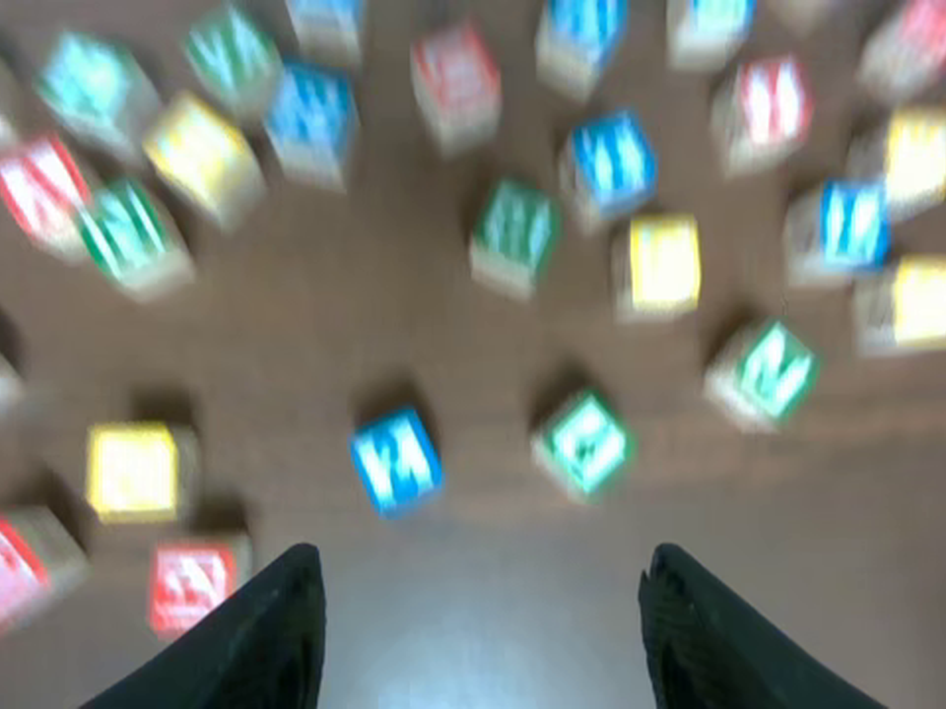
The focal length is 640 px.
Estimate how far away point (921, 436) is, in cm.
30.1
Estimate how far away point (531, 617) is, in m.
0.277
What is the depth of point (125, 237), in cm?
24.9
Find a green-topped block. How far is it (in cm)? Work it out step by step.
Location: (515, 239)
Edges: (491, 287), (537, 191)
Apparent span = √((537 − 491)² + (287 − 191)²) = 106 px
Real span ≈ 4.8 cm
Depth = focal length × real span ÷ apparent span = 640 × 4.8 ÷ 106 = 29.0 cm
